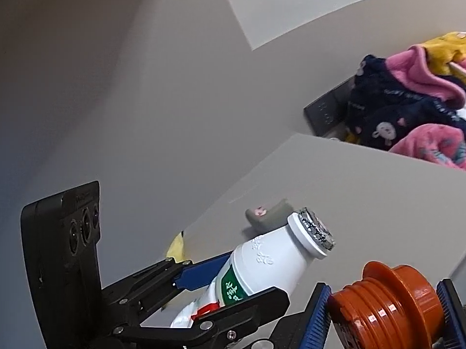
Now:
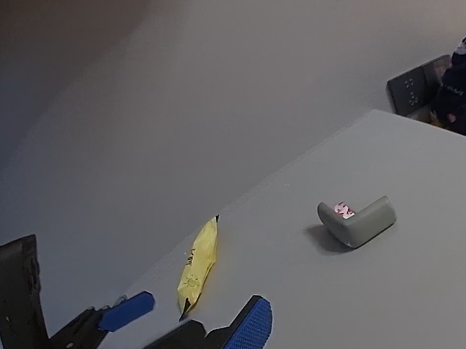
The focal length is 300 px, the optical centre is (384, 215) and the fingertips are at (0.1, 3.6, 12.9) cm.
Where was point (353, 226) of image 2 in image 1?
[266, 221]
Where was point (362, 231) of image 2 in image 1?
[272, 224]
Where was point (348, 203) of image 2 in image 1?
[265, 207]
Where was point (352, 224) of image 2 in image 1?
[265, 220]
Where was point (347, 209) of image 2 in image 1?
[265, 211]
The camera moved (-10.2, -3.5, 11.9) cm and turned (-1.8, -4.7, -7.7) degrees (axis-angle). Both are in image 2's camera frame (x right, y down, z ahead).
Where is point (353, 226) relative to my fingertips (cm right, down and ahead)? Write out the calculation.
In image 1: (266, 221)
Lens distortion: too large to triangulate
Depth ≈ 28.3 cm
Right of the camera = (x − centre x) × depth / focal length = (353 − 384) × 28.3 / 300 = -2.9 cm
Down from the camera = (y − centre y) × depth / focal length = (226 − 215) × 28.3 / 300 = 1.0 cm
From the fingertips = (right, down, depth) − fingertips = (-2.9, 1.0, 28.3) − (0.1, 3.6, 12.9) = (-3.0, -2.6, 15.4) cm
Would the fingertips close on that exact spot? no
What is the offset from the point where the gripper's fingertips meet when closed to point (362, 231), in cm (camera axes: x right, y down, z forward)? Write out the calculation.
In image 1: (272, 224)
Lens distortion: too large to triangulate
Depth ≈ 28.9 cm
Right of the camera = (x − centre x) × depth / focal length = (362 − 384) × 28.9 / 300 = -2.1 cm
Down from the camera = (y − centre y) × depth / focal length = (231 − 215) × 28.9 / 300 = 1.5 cm
From the fingertips = (right, down, depth) − fingertips = (-2.1, 1.5, 28.9) − (0.1, 3.6, 12.9) = (-2.2, -2.1, 16.0) cm
Would the fingertips close on that exact spot? no
